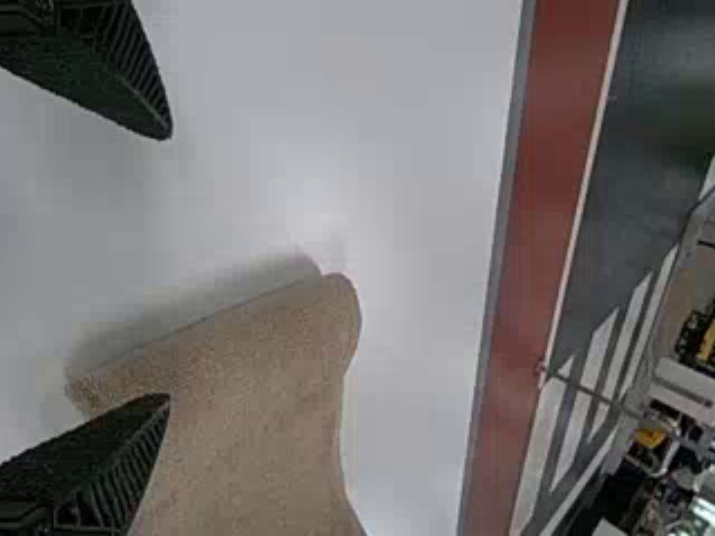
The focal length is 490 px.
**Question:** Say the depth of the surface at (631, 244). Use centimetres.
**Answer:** 404.4 centimetres

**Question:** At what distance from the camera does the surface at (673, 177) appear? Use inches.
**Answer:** 168.8 inches

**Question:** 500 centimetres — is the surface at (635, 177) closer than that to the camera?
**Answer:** Yes

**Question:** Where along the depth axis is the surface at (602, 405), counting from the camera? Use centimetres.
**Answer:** 540.5 centimetres

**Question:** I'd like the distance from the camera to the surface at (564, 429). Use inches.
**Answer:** 178.2 inches

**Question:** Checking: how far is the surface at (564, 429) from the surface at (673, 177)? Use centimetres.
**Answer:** 253.4 centimetres

